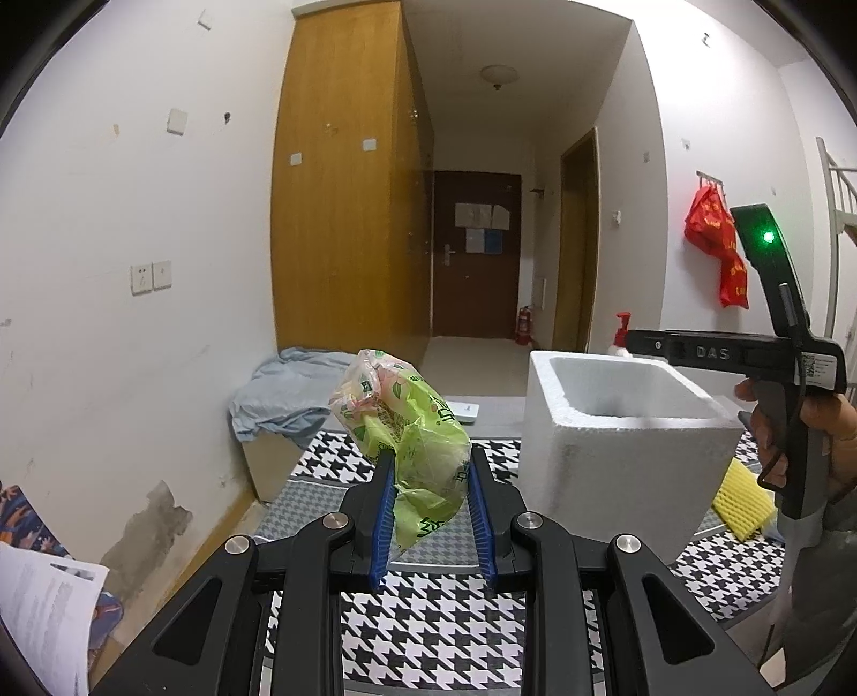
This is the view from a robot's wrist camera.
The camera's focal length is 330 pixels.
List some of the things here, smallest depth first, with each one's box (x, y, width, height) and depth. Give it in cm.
- white styrofoam box: [518, 351, 225, 212], 19.4 cm
- grey cloth: [229, 347, 127, 103], 118.4 cm
- wooden wardrobe: [271, 2, 162, 363], 128.0 cm
- brown door: [552, 132, 47, 220], 241.0 cm
- white paper sheet: [488, 205, 22, 25], 355.6 cm
- white paper sheet: [470, 204, 23, 25], 355.7 cm
- white paper sheet: [455, 202, 21, 26], 357.6 cm
- white paper sheet: [465, 228, 20, 26], 367.2 cm
- red fire extinguisher: [515, 306, 17, 40], 378.6 cm
- brown door: [432, 171, 89, 167], 390.4 cm

